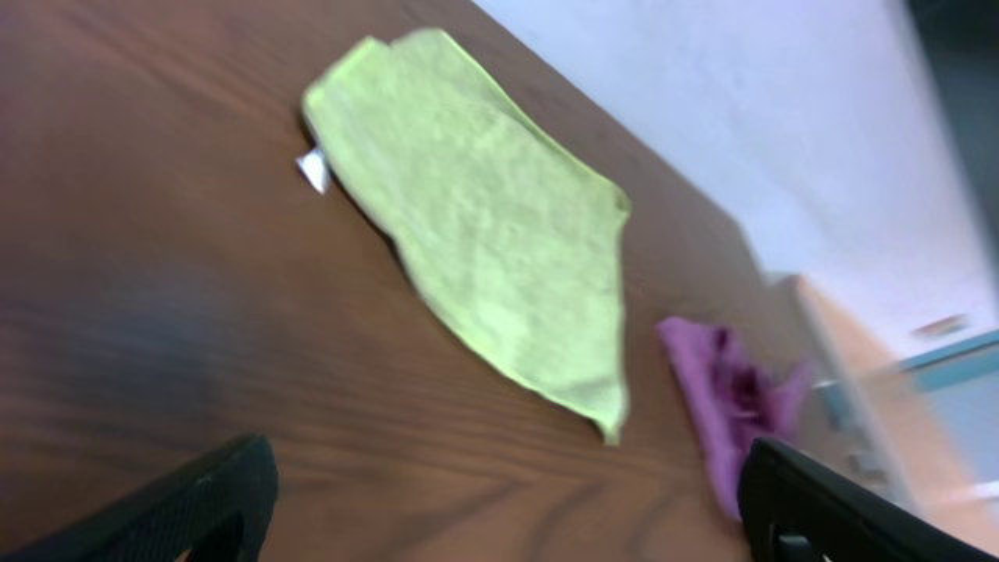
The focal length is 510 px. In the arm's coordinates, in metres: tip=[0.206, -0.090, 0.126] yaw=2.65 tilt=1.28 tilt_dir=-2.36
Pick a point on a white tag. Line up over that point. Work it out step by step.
White tag: pixel (314, 166)
Going straight down, the gripper lands: below the image
Error right in the image ~ -0.019 m
Error up in the image ~ 0.196 m
Image right, in the arm's axes = (cos(yaw), sin(yaw)) = (cos(2.65), sin(2.65)) = (-0.882, 0.472)
Image up, in the arm's axes = (-sin(yaw), cos(yaw)) = (-0.472, -0.882)
Move = error right * image right + error up * image up = -0.019 * (-0.882, 0.472) + 0.196 * (-0.472, -0.882) = (-0.076, -0.182) m
Goal = tip + move = (0.206, -0.090) + (-0.076, -0.182) = (0.130, -0.272) m
Length of the move = sqrt((-0.076)**2 + (-0.182)**2) = 0.197 m
Lined up to begin with (within 0.02 m)? 0.197 >= 0.02, so no
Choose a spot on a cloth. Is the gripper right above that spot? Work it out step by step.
Cloth: pixel (501, 217)
Going straight down, the gripper lands: below the image
Error right in the image ~ 0.128 m
Error up in the image ~ 0.267 m
Image right, in the arm's axes = (cos(yaw), sin(yaw)) = (cos(2.65), sin(2.65)) = (-0.882, 0.472)
Image up, in the arm's axes = (-sin(yaw), cos(yaw)) = (-0.472, -0.882)
Move = error right * image right + error up * image up = 0.128 * (-0.882, 0.472) + 0.267 * (-0.472, -0.882) = (-0.239, -0.175) m
Goal = tip + move = (0.206, -0.090) + (-0.239, -0.175) = (-0.033, -0.265) m
Length of the move = sqrt((-0.239)**2 + (-0.175)**2) = 0.296 m
Lined up (within 0.02 m)? 0.296 >= 0.02, so no
